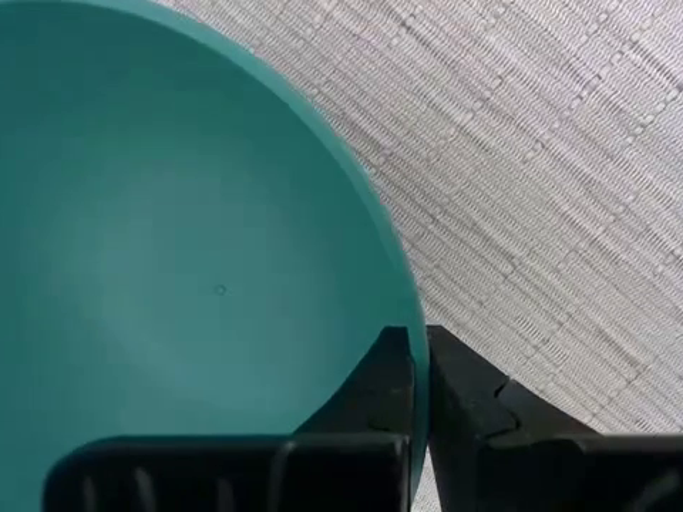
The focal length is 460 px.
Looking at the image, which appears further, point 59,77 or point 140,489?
point 59,77

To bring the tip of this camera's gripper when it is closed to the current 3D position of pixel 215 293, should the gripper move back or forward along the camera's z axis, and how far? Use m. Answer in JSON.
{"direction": "forward", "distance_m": 0.028}

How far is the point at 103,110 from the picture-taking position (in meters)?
0.12

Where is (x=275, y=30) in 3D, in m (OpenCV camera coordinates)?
(-0.021, -0.071, 0.147)

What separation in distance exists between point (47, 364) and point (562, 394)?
0.16 meters

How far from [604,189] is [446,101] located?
56mm

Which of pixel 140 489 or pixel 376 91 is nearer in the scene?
pixel 140 489

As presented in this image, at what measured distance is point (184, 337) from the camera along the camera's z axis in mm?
140

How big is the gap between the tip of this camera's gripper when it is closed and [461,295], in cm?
4.9

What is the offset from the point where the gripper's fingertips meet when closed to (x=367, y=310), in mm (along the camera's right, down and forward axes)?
(-12, -6, 10)

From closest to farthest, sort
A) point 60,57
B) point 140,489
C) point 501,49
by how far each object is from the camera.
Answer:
point 140,489 < point 60,57 < point 501,49

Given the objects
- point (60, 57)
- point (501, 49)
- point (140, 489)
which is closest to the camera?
point (140, 489)

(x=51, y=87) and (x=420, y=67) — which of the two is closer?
(x=51, y=87)

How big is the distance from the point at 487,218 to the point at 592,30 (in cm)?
6.2

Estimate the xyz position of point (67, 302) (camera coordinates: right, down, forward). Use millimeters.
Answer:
(-79, 13, 139)

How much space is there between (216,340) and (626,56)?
14.6cm

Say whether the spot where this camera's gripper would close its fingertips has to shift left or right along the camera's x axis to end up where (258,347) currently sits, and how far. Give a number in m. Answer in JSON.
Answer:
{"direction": "left", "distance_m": 0.042}

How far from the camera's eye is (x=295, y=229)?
12.4cm

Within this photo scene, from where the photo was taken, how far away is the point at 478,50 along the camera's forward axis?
0.14 meters

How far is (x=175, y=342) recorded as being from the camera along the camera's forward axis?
140 millimetres

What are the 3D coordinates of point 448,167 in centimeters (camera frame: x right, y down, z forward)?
(3.4, -2.8, 14.5)

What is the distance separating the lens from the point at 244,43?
150 mm

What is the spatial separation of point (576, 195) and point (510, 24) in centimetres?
5.5

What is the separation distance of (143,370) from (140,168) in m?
0.06

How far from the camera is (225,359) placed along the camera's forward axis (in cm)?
13.8

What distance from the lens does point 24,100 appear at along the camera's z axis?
0.395ft

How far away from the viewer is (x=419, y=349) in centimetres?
9.1
